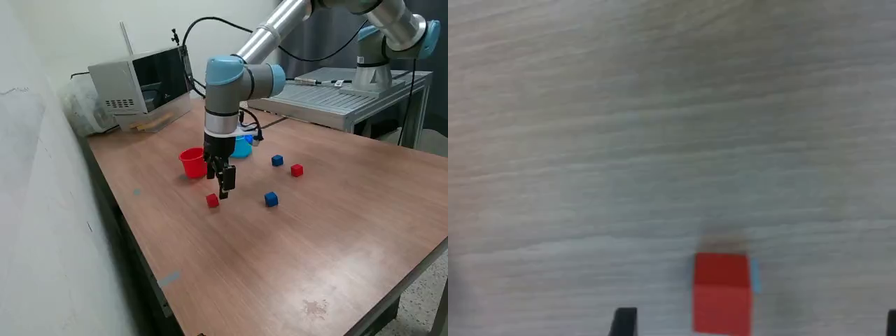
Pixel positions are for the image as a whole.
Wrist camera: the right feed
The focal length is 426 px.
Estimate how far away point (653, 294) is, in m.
0.217
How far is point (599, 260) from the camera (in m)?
0.214
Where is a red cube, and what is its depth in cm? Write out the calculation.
Location: (722, 293)
Endpoints: (692, 292), (752, 295)
Apparent span = sqrt((752 - 692)**2 + (295 - 292)**2) = 60 px
Real span ~ 2.5 cm
Depth = focal length * real span / apparent span = 426 * 2.5 / 60 = 17.8 cm
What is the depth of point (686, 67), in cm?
17.5
